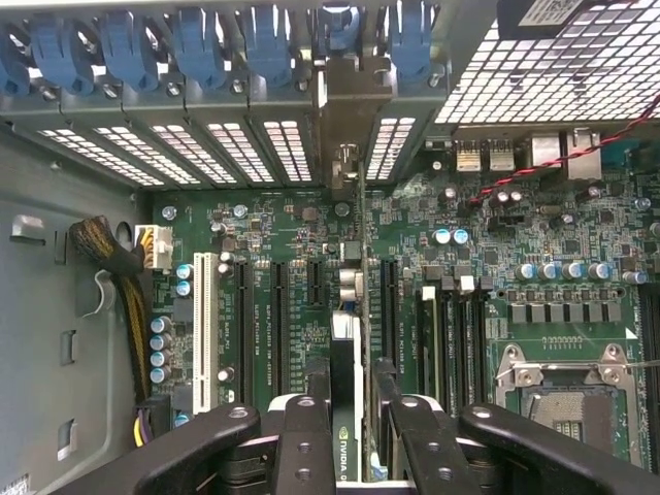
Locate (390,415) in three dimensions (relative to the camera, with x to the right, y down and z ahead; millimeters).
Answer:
(17, 44, 109)

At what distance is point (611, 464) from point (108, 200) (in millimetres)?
218

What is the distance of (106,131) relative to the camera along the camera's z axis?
0.144m

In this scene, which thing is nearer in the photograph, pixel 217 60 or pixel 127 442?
pixel 217 60

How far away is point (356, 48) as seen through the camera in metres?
0.120

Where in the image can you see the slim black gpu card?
[347,411]

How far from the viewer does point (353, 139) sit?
155 mm

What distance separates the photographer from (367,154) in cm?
17.4

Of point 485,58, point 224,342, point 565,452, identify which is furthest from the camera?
point 224,342

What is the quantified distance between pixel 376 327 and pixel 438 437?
134 mm

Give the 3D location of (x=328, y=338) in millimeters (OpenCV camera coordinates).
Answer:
(0, 48, 225)

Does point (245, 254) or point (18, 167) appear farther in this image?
point (245, 254)

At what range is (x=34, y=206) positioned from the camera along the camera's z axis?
15.3cm

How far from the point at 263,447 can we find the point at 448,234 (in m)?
0.160

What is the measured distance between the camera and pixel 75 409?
6.91 inches

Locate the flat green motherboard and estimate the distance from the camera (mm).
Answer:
(300, 249), 230 mm

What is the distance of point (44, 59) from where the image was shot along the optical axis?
11.5 cm

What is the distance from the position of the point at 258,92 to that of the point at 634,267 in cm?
22.3

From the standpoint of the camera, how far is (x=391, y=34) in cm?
11.2
